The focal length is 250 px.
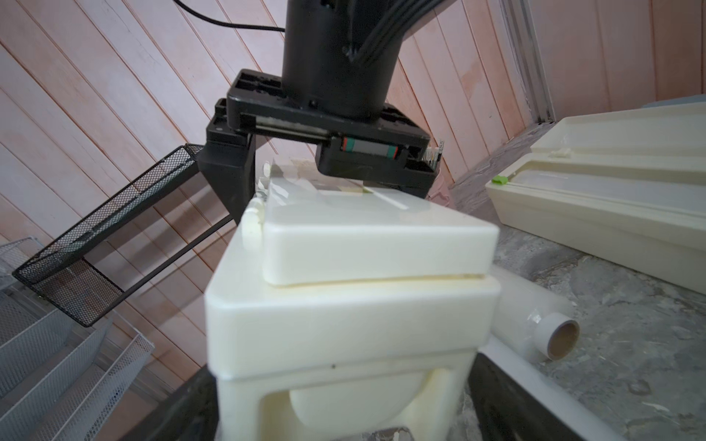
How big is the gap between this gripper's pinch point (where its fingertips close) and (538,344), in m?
0.218

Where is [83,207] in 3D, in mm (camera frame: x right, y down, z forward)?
(-525, -34, 493)

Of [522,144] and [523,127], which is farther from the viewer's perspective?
[523,127]

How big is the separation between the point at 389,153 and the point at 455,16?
65.2 centimetres

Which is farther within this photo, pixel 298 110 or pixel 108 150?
pixel 108 150

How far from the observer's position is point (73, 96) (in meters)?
0.449

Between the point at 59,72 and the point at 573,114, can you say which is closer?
the point at 59,72

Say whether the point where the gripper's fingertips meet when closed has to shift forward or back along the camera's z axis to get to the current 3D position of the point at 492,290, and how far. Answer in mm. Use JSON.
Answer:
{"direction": "back", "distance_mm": 26}

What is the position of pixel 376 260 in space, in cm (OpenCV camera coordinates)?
(0.8, 0.8, 6.3)

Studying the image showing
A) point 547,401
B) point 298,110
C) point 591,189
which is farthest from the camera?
point 591,189

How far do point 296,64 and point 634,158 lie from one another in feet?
1.277

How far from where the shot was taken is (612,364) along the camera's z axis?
21.6 cm

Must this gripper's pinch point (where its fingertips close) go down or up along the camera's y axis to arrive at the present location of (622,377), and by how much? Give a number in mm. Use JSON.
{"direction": "down", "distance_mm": 68}

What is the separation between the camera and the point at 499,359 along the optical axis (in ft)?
0.865

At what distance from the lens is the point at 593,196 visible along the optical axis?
26.4 cm

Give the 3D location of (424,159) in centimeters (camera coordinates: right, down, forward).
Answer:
(4.0, -3.2, 12.9)

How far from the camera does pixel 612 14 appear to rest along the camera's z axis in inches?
17.86

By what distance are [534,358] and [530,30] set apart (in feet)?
2.208

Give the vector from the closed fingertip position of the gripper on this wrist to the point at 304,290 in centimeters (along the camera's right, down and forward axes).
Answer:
(-1.0, -3.6, -3.5)

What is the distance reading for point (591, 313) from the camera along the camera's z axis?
251 millimetres

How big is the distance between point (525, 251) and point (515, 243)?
0.076 ft

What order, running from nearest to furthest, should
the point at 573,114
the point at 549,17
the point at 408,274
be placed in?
the point at 408,274
the point at 549,17
the point at 573,114

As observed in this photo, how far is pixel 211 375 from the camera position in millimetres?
73

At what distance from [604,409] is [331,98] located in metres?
0.301

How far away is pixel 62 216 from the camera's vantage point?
1.605ft

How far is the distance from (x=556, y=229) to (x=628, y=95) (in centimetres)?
43.1

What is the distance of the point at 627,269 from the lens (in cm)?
26.1
